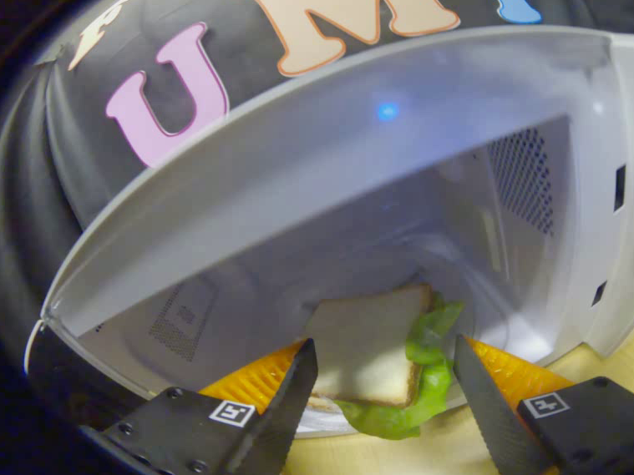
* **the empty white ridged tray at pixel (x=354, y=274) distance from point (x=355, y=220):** not in view
* **point (x=293, y=409)–the sandwich at pixel (x=379, y=359) distance:** 9.0 cm
